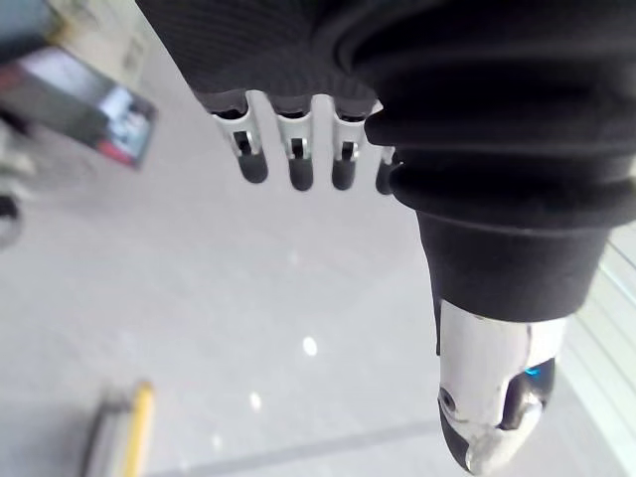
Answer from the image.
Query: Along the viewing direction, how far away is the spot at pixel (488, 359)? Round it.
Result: about 0.08m
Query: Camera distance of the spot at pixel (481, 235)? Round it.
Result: about 0.07m
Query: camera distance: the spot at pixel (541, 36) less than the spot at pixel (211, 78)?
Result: yes
